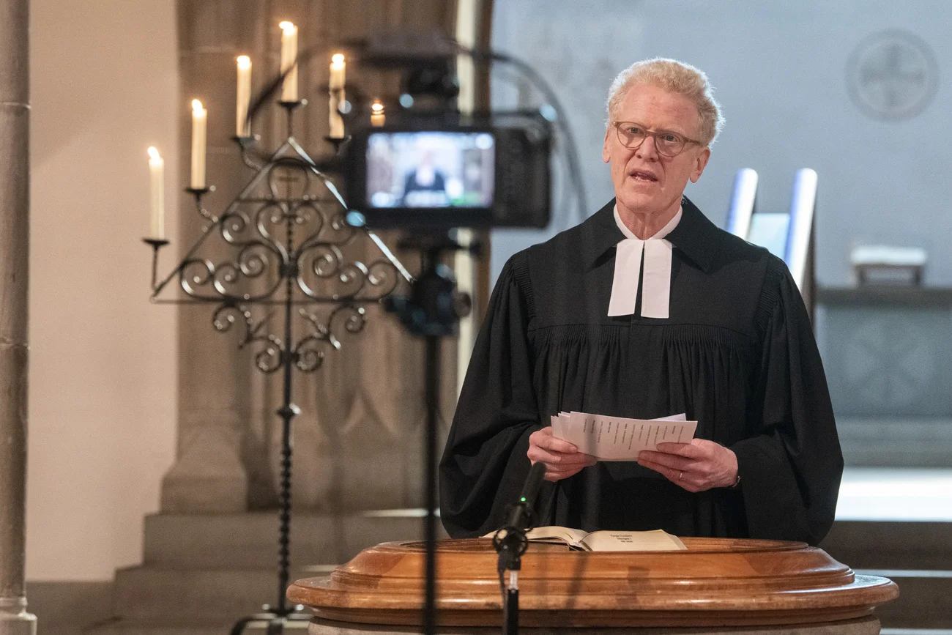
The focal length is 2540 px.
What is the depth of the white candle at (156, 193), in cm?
914.8
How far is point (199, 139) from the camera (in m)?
9.016
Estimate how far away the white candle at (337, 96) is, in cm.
835.5
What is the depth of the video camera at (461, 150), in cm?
302.3
